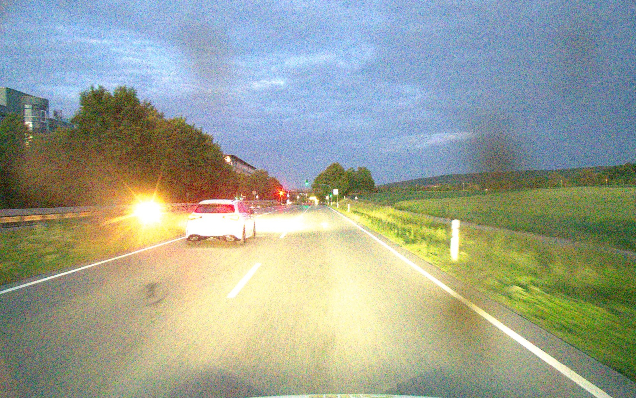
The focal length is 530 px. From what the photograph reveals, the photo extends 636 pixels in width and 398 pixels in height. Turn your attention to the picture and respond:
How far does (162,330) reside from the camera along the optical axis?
606 centimetres

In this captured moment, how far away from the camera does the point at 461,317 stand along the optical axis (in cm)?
683

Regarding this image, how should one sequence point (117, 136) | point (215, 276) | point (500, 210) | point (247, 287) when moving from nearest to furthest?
point (247, 287) < point (215, 276) < point (500, 210) < point (117, 136)

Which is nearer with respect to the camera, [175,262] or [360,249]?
[175,262]

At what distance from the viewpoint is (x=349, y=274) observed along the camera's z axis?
35.0 feet

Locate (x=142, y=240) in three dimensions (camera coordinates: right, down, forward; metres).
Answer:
(-5.63, 1.35, 16.68)

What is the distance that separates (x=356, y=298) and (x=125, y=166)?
49933mm

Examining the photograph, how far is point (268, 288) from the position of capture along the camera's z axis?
29.3ft

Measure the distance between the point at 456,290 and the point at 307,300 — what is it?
265 cm

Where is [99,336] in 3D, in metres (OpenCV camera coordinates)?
(-2.44, 1.46, 5.83)

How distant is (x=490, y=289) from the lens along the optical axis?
30.6 feet

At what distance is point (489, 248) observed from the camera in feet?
55.4

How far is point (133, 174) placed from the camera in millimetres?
55987

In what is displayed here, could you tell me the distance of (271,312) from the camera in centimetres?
707

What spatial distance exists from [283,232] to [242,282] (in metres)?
14.0

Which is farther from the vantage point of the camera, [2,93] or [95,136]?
[2,93]

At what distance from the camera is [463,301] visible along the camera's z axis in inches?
313

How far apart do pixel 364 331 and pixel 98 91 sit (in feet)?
186

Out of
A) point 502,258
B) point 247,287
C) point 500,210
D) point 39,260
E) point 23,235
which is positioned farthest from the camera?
point 500,210

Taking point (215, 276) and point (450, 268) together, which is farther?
point (450, 268)

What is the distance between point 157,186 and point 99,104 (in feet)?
50.1

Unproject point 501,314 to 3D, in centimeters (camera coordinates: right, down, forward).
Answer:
(236, 150, 709)

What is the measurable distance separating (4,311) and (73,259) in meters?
5.15
